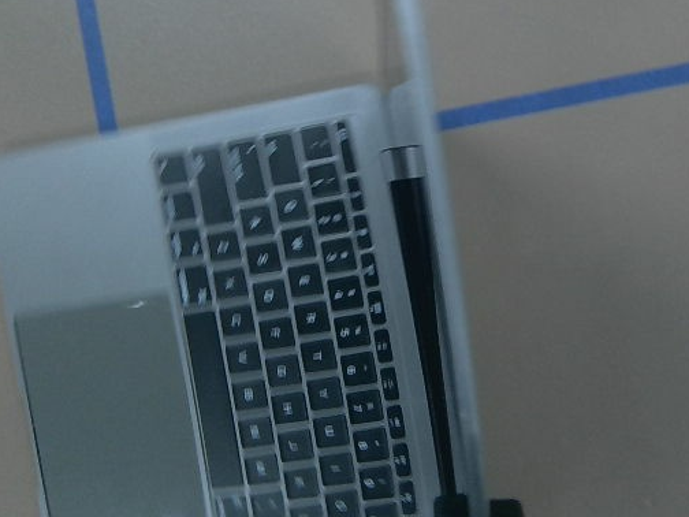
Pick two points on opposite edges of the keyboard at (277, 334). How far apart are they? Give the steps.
Actual span ≈ 9.8 cm
Edge pixels: (189, 350), (386, 315)
Span in pixels = √((386 - 189)² + (350 - 315)²) = 200 px
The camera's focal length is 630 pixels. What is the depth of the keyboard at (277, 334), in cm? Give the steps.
Depth = focal length × actual span / span in pixels = 630 × 9.8 / 200 = 30.9 cm
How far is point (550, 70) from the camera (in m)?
0.314
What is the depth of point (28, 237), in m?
0.318
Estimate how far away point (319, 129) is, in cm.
31.2
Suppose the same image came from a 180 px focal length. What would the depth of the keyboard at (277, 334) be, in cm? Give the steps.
Depth = focal length × actual span / span in pixels = 180 × 9.8 / 200 = 8.8 cm
